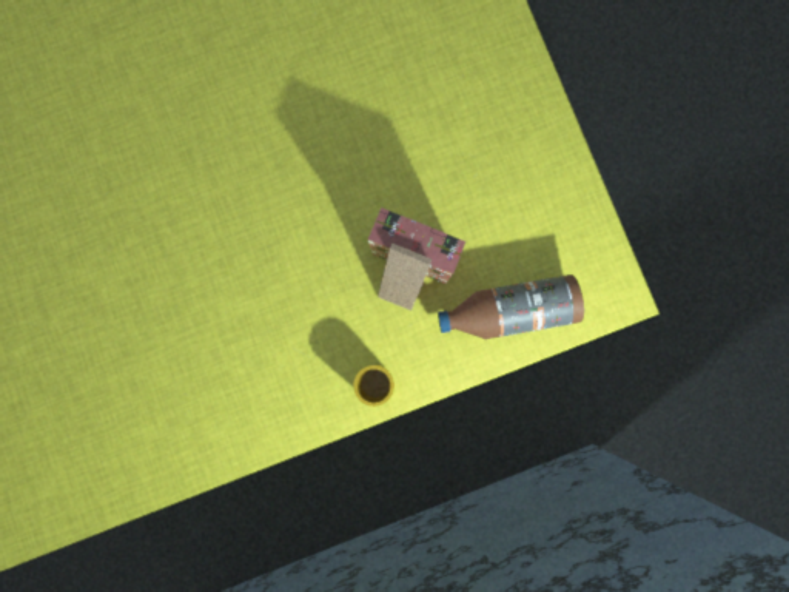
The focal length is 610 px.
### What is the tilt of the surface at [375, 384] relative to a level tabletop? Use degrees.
0 deg

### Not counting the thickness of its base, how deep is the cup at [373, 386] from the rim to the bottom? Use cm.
6.5cm

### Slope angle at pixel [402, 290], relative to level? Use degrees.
70 deg

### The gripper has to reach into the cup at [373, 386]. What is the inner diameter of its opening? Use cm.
4.4cm

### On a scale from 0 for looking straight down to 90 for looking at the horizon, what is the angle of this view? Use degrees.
5 deg

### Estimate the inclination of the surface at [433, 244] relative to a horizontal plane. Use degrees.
0 deg

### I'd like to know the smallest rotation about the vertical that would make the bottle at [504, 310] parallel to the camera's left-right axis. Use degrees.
10 deg

